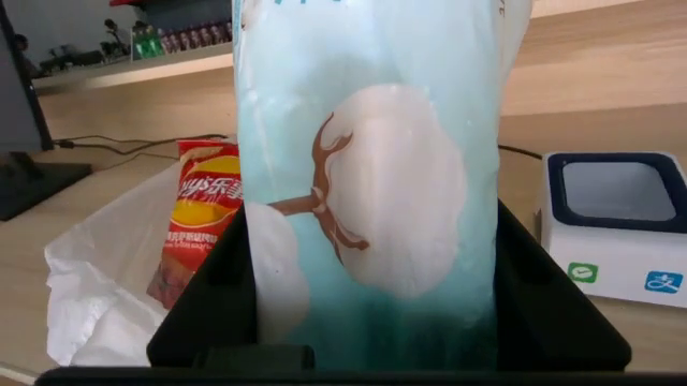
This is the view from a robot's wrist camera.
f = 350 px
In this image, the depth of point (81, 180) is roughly 0.70 m.
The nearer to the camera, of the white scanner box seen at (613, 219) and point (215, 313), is point (215, 313).
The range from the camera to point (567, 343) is 0.07 m.
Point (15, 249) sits 0.52 m from the camera.
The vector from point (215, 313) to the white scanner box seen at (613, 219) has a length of 0.30 m.
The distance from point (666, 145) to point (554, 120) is 0.13 m.
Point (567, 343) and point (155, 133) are 0.84 m apart.
